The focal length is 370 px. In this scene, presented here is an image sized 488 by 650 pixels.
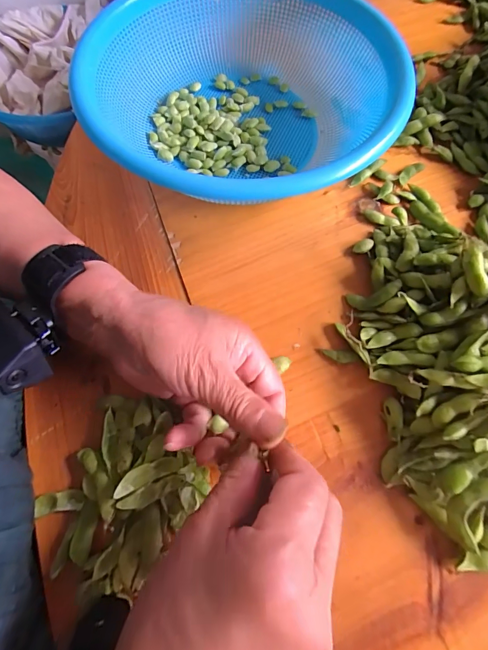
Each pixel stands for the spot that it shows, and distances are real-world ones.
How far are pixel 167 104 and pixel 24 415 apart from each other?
312mm

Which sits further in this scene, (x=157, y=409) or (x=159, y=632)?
(x=157, y=409)

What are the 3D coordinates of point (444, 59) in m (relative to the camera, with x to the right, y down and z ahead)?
(0.248, -0.329, 0.398)

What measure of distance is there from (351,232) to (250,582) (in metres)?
0.265

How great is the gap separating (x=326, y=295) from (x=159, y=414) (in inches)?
6.33

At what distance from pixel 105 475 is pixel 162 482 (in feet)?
0.127

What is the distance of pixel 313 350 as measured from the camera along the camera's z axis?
0.306 meters

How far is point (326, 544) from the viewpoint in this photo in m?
0.196

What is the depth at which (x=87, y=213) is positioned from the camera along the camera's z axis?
33.6 cm

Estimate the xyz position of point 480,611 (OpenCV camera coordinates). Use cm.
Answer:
(14.0, 16.2, 27.1)

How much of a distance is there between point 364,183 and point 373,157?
9.9 centimetres

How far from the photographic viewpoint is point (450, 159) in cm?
35.6

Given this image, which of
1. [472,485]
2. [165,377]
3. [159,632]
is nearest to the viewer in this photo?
[159,632]

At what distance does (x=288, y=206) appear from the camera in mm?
338

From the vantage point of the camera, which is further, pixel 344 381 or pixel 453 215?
pixel 453 215

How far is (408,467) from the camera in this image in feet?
0.899

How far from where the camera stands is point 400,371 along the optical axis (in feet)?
0.968

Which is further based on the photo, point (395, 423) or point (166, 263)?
point (166, 263)

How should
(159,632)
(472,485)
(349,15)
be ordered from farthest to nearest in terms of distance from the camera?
(349,15) → (472,485) → (159,632)

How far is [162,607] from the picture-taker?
0.182m

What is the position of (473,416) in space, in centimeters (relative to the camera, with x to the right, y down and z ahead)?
(14.3, 5.1, 25.6)

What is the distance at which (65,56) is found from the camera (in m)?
0.726

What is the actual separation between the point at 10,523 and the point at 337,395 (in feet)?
0.718
